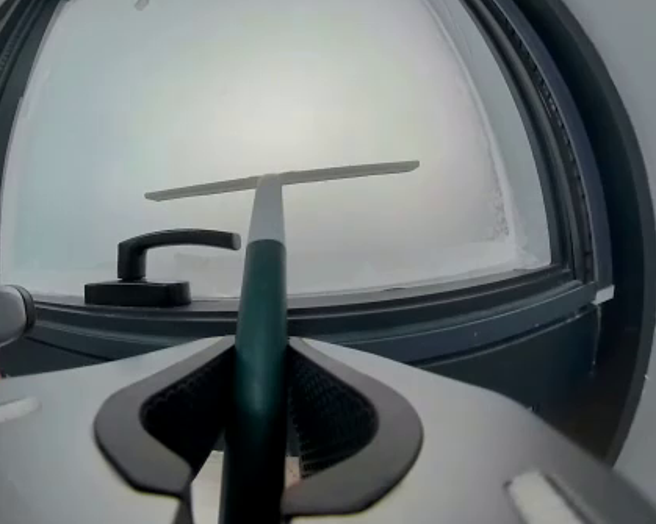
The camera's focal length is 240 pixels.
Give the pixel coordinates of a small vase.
No small vase visible.
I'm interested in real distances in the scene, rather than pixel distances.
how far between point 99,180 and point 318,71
29cm.
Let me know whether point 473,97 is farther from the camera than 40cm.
No.
